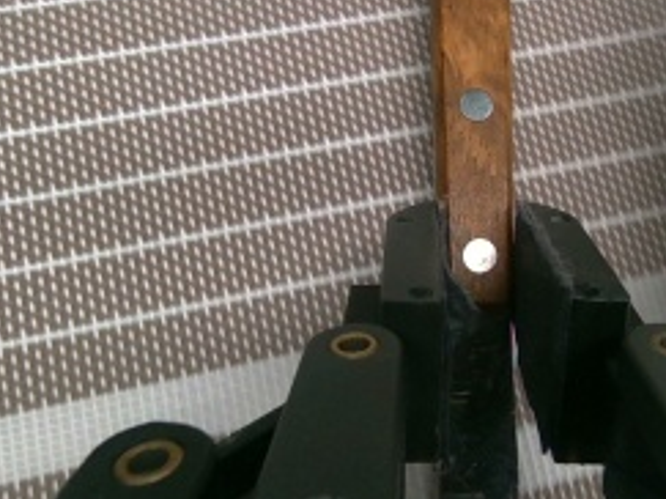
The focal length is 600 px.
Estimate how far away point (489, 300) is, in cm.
9.8
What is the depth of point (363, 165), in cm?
12.0
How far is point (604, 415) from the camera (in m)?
0.08
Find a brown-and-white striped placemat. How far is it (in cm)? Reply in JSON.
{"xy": [168, 64], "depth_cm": 12.0}
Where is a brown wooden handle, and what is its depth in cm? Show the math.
Position in the image: (461, 185)
Endpoints: (434, 111), (510, 110)
Size in pixels = sqrt((510 - 434)**2 + (111 - 110)**2) = 76 px
Physical size ~ 1.3 cm
Depth = focal length * physical size / size in pixels = 600 * 1.3 / 76 = 10.3 cm
